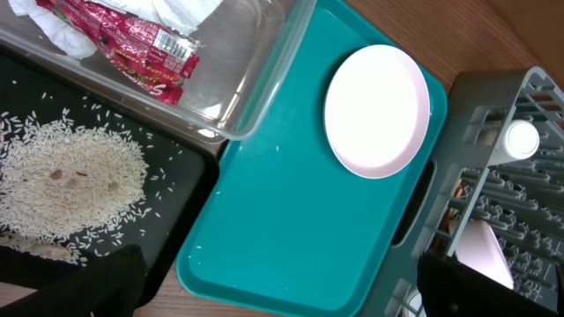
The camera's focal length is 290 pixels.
- horizontal and vertical end effector correction for the red wrapper at column 150, row 53 (millimetres; count left and up as positive): [127, 44]
- fingertips → the teal tray at column 283, row 252 (millimetres): 319
- fingertip distance (the shallow black tray at column 28, row 271) (millimetres): 330
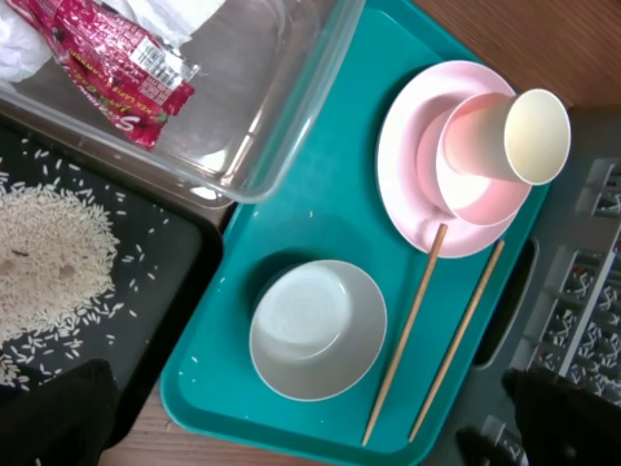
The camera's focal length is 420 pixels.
- horizontal and vertical end effector correction for the red wrapper at column 131, row 77 (millimetres; count left and up as positive): [117, 46]
- fingertips → the teal serving tray at column 324, row 220 (millimetres): 288
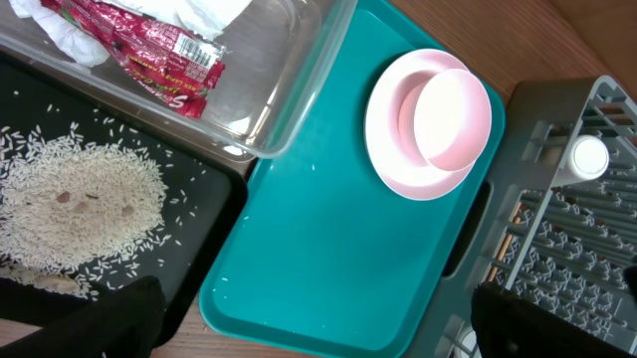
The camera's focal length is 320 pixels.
- horizontal and vertical end effector correction for the red wrapper at column 169, row 60 (millimetres; positive means left and up): [128, 44]
- fingertips → the teal tray at column 317, row 288 (millimetres): 320
